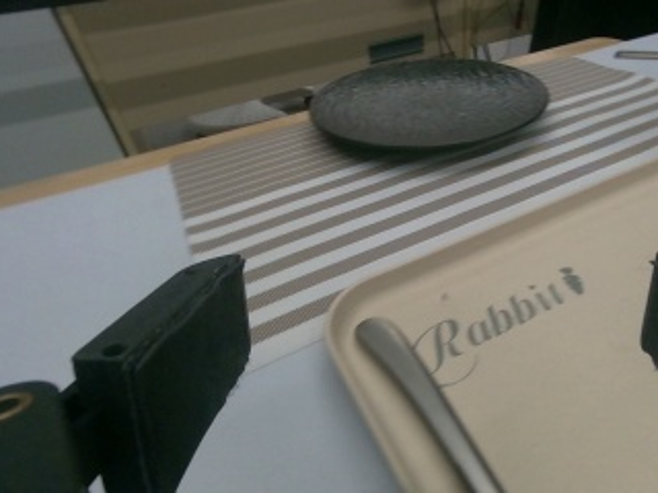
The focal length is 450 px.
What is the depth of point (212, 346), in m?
0.078
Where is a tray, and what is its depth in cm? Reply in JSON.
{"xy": [576, 418], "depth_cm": 16.9}
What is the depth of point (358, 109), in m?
0.399
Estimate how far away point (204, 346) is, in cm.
7.6
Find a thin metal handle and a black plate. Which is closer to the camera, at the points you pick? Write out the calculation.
Thin metal handle: at (379, 335), depth ≈ 19.9 cm
Black plate: at (424, 103), depth ≈ 41.1 cm
Compare the depths: 19.9 < 41.1
Closer to the camera: thin metal handle
